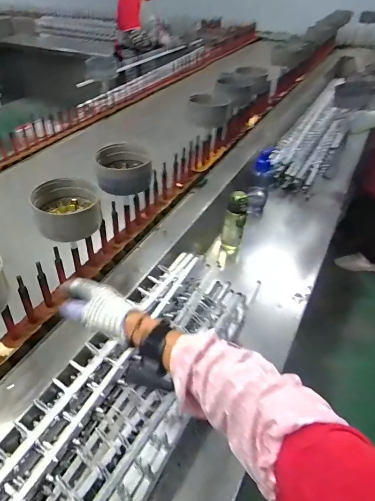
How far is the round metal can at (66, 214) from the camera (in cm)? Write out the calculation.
Endpoints: (31, 210), (102, 210)
Physical size ≈ 14.6 cm
Size in pixels = 102 − 31 = 71 px
Focal length ≈ 350 px
Distance = focal length × physical size / size in pixels = 350 × 14.6 / 71 = 72.0 cm
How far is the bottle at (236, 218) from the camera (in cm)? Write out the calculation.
Endpoints: (242, 191), (227, 253)
Physical size ≈ 21.7 cm
Size in pixels = √((242 − 227)² + (253 − 191)²) = 64 px
Distance = focal length × physical size / size in pixels = 350 × 21.7 / 64 = 118.7 cm
